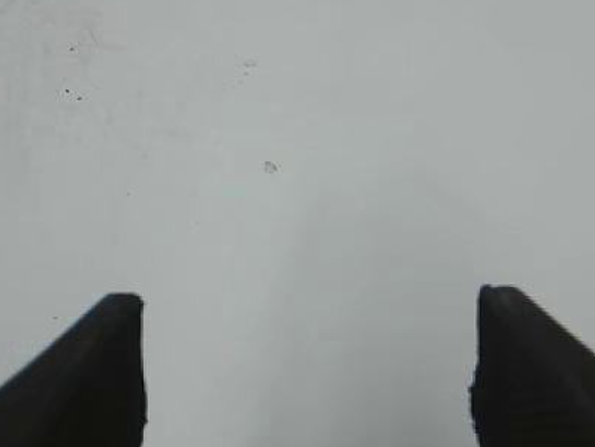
Q: Which one is closer to the lens, the point at (217, 274) or the point at (117, 322), in this image?
A: The point at (117, 322).
Q: How much distance separates the camera from the point at (129, 229)?
A: 386 mm.
Q: I want to know how far the point at (117, 121) is from the camera.
A: 425 mm.
Q: Estimate how far from the lens the point at (210, 236) is.
A: 386 mm.
Q: What depth would a depth sensor at the camera report for the point at (259, 81)?
A: 451 mm.
Q: Can you tell how far the point at (74, 202) is from the camera?
A: 393 mm.
Q: What's the 3D distance the point at (259, 81) to the point at (129, 229)?
A: 129 mm.
